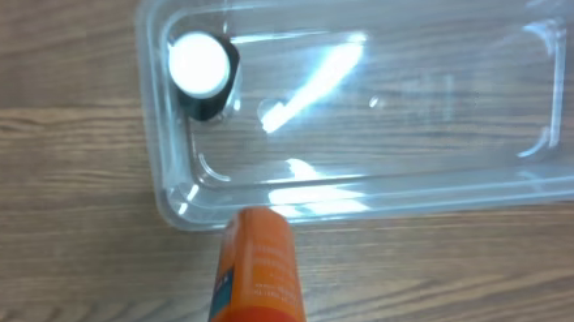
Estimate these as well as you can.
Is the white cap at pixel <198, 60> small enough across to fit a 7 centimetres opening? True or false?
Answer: True
